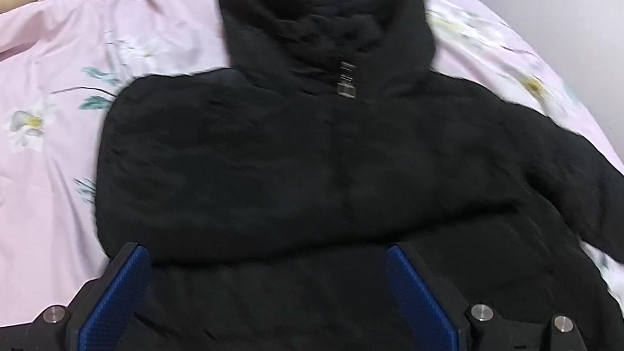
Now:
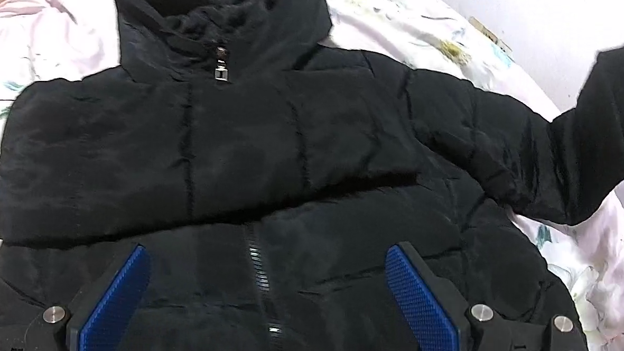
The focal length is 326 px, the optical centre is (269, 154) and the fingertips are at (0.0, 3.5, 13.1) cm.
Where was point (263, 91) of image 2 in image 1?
[402, 115]
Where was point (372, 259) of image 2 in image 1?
[480, 281]
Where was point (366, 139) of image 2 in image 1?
[485, 169]
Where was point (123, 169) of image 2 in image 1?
[275, 186]
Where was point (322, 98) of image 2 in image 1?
[451, 127]
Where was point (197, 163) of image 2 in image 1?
[352, 184]
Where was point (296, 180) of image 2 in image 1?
[436, 206]
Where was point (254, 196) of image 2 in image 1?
[404, 220]
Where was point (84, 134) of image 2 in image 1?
[221, 143]
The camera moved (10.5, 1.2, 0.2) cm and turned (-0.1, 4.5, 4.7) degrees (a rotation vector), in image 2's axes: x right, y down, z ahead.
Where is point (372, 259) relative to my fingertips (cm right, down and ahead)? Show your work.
In image 1: (480, 281)
Lens distortion: too large to triangulate
Depth ≈ 22.5 cm
Right of the camera ≈ 7.7 cm
Down from the camera ≈ 7.8 cm
Offset = (right, down, depth) - fingertips = (7.7, 7.8, 22.5) - (0.0, 3.5, 13.1) = (7.7, 4.3, 9.4) cm
Between the fingers? no
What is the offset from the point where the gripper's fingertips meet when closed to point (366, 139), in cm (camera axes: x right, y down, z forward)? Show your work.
In image 1: (485, 169)
Lens distortion: too large to triangulate
Depth ≈ 28.0 cm
Right of the camera ≈ 8.6 cm
Down from the camera ≈ -1.3 cm
Offset = (right, down, depth) - fingertips = (8.6, -1.3, 28.0) - (0.0, 3.5, 13.1) = (8.6, -4.8, 14.9) cm
Between the fingers? no
